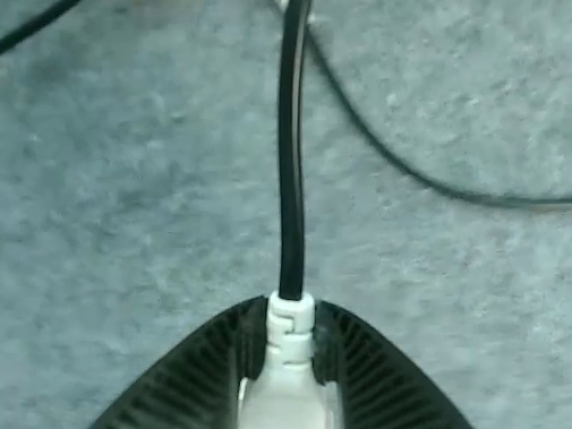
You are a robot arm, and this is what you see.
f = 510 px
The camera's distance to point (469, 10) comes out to 163 mm.
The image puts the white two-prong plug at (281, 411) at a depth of 112 mm.
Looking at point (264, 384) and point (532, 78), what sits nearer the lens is point (264, 384).
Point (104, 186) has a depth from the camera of 200 mm.
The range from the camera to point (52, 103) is 197 mm.
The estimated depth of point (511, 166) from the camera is 171 mm.
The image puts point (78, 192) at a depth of 203 mm.
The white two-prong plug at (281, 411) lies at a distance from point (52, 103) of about 147 mm.
